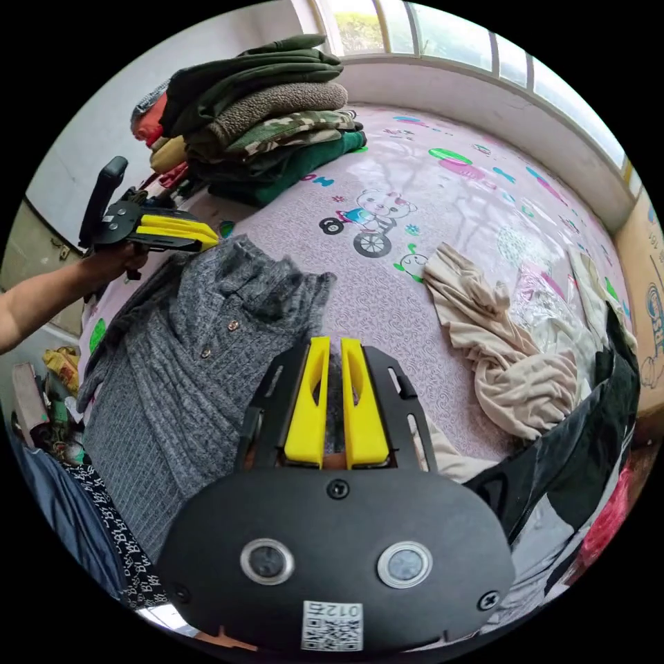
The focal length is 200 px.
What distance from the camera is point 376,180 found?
14.96 inches

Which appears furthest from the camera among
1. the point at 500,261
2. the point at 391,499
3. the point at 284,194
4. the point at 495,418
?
the point at 284,194

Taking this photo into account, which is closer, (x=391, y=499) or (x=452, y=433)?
(x=391, y=499)

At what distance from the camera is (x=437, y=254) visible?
0.289 meters

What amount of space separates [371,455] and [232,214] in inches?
22.50

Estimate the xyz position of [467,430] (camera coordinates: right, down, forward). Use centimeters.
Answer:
(17.8, 12.1, 21.1)

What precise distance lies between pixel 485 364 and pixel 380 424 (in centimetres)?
22.8

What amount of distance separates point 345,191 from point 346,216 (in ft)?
0.334

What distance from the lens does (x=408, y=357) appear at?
24.9 cm

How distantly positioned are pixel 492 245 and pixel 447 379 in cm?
30.0

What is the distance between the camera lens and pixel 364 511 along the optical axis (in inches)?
1.55

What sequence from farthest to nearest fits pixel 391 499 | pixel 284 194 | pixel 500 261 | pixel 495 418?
pixel 284 194, pixel 500 261, pixel 495 418, pixel 391 499

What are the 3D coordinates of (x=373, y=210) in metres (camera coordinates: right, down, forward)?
(0.077, -0.258, 0.339)

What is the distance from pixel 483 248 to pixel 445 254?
0.329 ft

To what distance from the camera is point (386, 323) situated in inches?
10.49

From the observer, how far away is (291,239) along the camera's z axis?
0.339 m

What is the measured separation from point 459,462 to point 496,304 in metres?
0.216

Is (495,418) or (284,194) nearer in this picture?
(495,418)

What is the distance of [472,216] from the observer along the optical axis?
1.051 feet

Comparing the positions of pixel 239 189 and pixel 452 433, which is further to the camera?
pixel 239 189

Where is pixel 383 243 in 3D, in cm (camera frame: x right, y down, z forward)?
(8.4, -16.7, 31.0)

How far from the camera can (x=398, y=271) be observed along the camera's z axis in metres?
0.288

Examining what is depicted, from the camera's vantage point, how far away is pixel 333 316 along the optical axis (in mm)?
278
